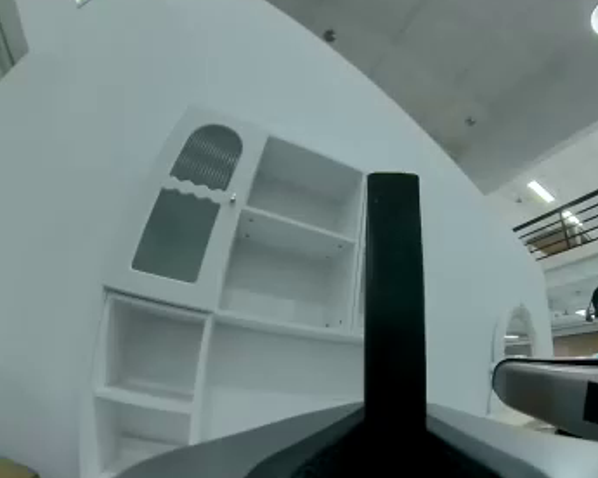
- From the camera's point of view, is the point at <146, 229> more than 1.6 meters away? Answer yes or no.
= No.
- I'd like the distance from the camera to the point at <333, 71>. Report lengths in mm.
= 1765
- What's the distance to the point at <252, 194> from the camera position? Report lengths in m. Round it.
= 1.13
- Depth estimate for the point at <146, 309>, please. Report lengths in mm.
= 697
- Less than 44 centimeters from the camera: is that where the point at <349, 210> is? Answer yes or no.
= No.
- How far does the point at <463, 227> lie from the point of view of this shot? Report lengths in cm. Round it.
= 158
